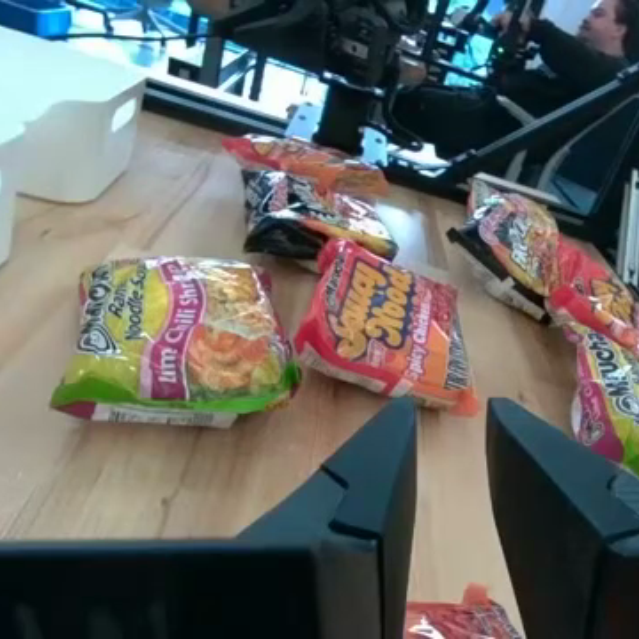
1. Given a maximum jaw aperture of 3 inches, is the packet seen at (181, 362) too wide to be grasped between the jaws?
yes
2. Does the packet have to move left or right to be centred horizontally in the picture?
right
